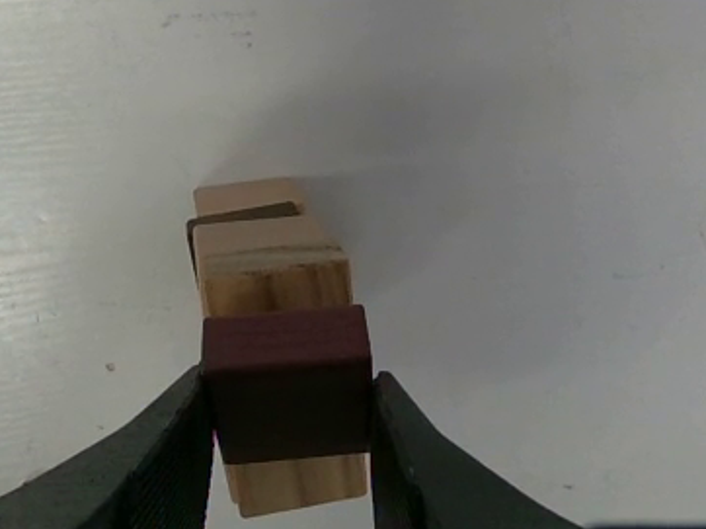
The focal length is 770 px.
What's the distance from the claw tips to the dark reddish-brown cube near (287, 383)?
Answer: The straight-line distance between the gripper tips and the dark reddish-brown cube near (287, 383) is 0.015 metres.
